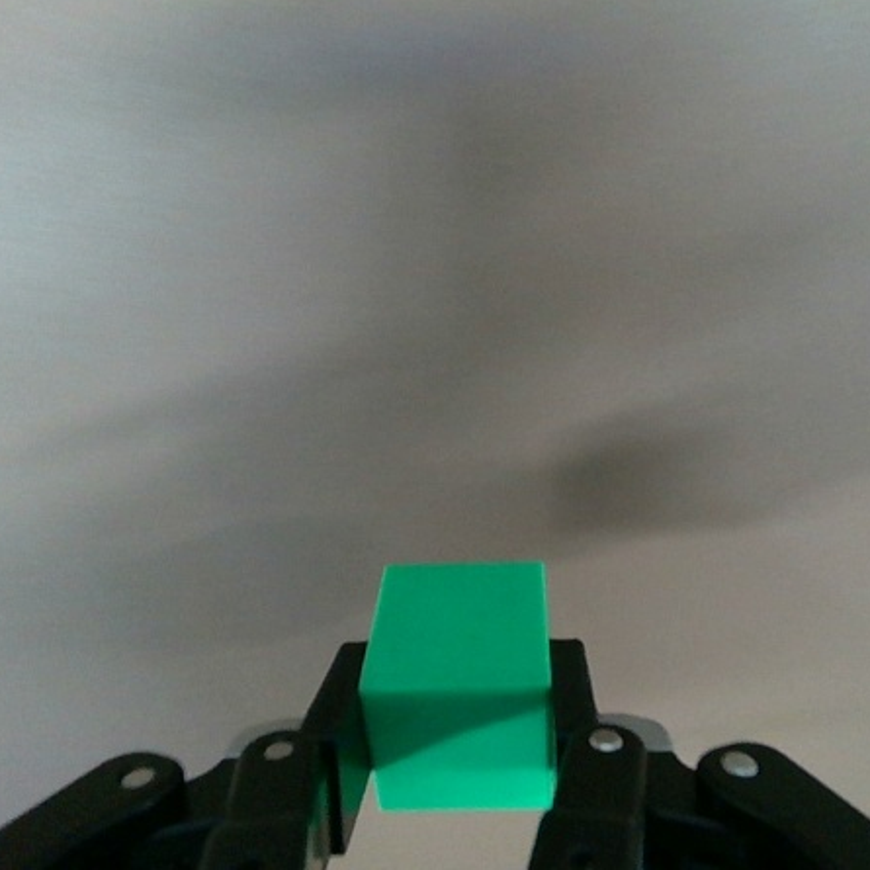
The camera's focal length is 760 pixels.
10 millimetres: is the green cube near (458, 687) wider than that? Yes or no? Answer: Yes.
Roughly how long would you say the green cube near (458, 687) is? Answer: It comes to about 48 millimetres.
